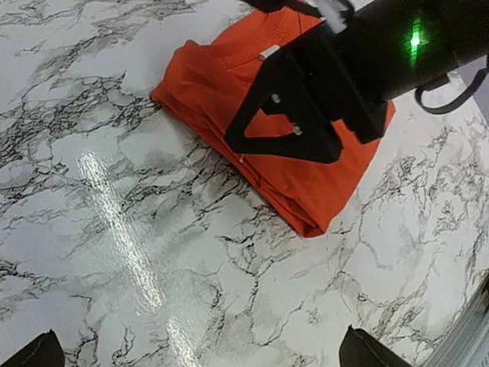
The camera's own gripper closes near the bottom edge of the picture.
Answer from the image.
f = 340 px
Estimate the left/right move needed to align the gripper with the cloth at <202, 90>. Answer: 0.2 centimetres to the right.
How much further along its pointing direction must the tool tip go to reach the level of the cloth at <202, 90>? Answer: 22.9 centimetres.
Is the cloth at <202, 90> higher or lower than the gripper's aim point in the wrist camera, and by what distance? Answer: 3.8 centimetres up.
